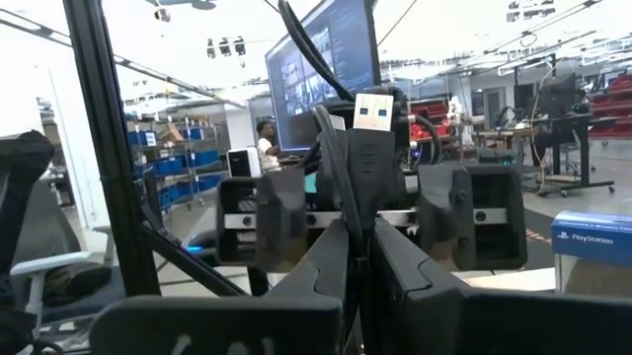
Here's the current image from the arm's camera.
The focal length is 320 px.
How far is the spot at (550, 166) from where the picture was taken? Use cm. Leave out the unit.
426.3
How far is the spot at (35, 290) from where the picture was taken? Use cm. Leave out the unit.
124.0
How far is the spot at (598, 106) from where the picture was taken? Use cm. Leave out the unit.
428.9
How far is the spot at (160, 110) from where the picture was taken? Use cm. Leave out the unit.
463.9
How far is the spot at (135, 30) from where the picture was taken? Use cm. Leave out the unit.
393.6
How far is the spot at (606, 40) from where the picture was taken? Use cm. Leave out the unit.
432.0
